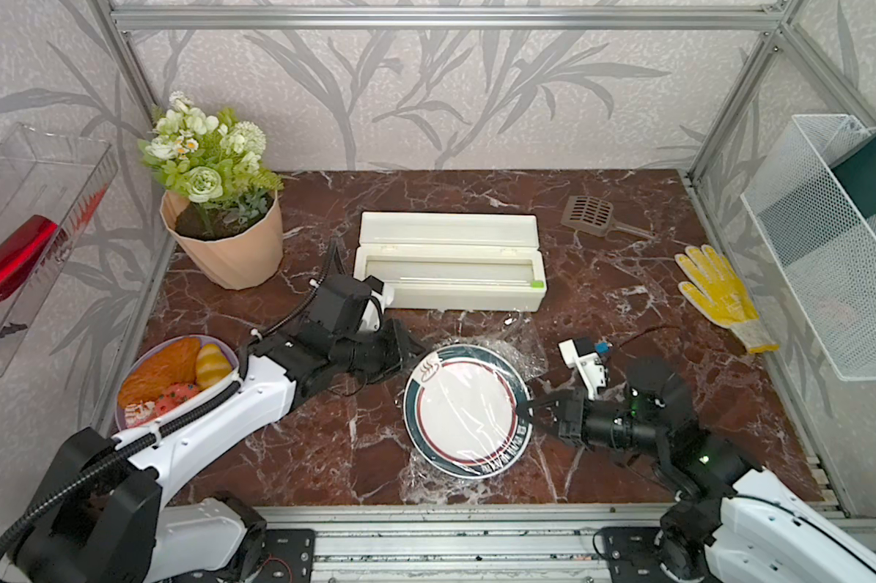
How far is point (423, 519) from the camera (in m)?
0.81
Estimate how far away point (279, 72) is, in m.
1.07
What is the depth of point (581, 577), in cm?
74.1
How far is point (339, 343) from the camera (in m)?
0.67
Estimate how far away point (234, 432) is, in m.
0.52
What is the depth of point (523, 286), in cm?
95.2
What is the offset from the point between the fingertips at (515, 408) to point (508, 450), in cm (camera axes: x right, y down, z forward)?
-1.6, 4.5, -3.1
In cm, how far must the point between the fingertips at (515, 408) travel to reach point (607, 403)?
12.7
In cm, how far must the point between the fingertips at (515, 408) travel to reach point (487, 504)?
16.5
